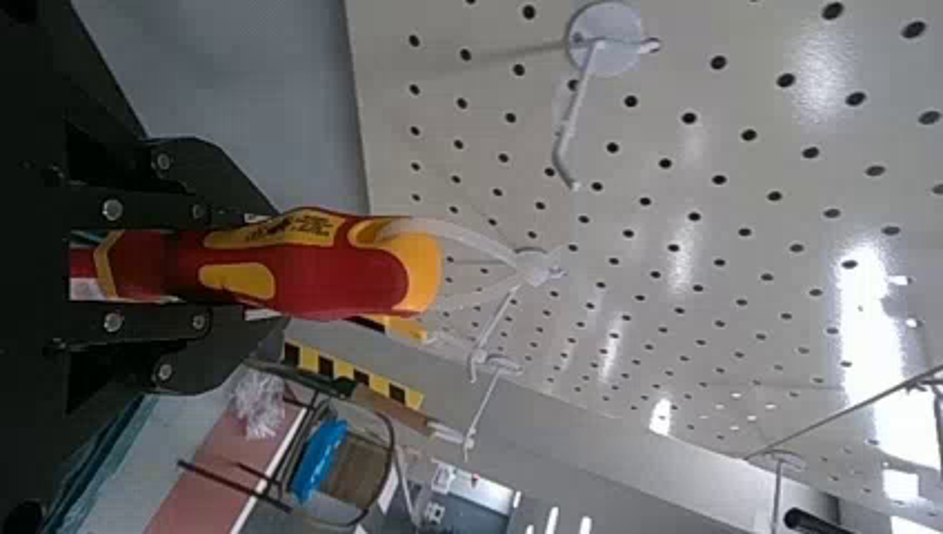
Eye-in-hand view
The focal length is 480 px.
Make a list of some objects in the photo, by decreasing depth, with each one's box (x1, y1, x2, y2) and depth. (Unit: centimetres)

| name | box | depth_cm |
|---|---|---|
| clear plastic bag | [234, 369, 285, 441] | 255.7 |
| blue stool | [178, 394, 396, 530] | 202.3 |
| white metal hook | [463, 354, 523, 463] | 50.2 |
| white metal hook | [763, 449, 805, 534] | 46.3 |
| white perforated pegboard | [347, 0, 943, 527] | 27.7 |
| white metal hook | [552, 2, 661, 191] | 21.5 |

